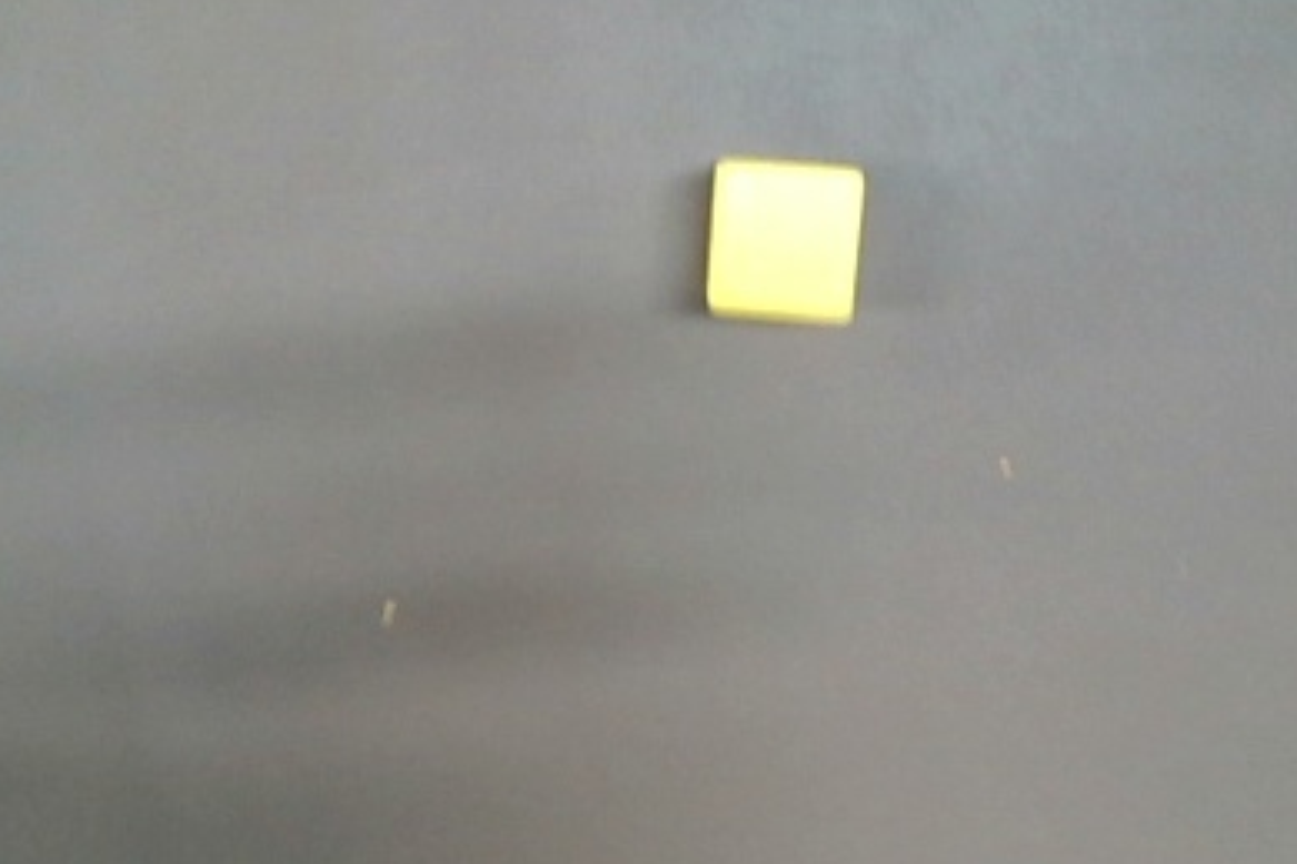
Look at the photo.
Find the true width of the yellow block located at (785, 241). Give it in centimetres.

5.4 centimetres

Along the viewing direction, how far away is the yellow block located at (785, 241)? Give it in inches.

17.4 inches

